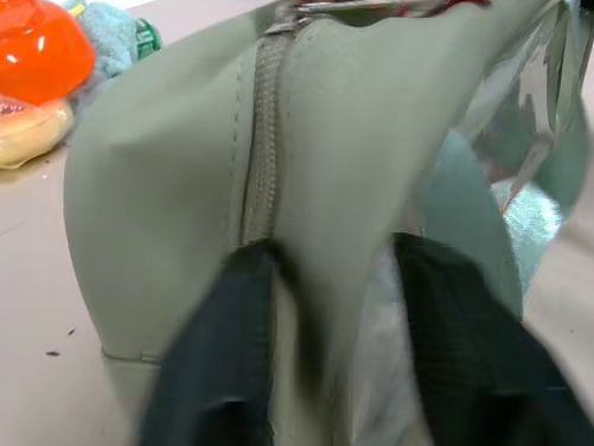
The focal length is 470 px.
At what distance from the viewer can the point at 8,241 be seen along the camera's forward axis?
293mm

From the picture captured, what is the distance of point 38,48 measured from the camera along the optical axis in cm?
35.9

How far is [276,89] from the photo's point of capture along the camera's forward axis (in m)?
0.101

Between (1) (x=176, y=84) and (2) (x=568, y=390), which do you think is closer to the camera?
(2) (x=568, y=390)

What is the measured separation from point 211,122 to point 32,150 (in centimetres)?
31.6

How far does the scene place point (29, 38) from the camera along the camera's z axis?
1.169 feet

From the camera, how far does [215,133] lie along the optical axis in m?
0.104

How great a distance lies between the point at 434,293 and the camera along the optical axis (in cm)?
7.6

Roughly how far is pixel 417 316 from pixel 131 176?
0.241ft

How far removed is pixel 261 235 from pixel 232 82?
1.39 inches

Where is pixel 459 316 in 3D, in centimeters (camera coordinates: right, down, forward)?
(2.5, 1.4, 7.2)

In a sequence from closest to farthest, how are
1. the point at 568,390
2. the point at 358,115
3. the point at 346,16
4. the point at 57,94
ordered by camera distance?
the point at 568,390, the point at 358,115, the point at 346,16, the point at 57,94

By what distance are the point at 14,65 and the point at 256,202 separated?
0.341 meters

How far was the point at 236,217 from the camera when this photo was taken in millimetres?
107

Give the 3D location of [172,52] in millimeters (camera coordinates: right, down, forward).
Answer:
(-34, -47, 128)

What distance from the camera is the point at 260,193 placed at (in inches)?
4.09

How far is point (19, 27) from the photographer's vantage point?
354mm

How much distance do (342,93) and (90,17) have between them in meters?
0.430

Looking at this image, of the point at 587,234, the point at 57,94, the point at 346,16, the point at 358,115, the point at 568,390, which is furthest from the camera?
the point at 57,94

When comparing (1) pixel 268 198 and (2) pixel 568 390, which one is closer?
(2) pixel 568 390

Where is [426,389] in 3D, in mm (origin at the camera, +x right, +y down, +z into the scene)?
(21, 27, 75)

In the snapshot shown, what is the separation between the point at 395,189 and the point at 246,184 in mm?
35

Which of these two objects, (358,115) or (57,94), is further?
(57,94)
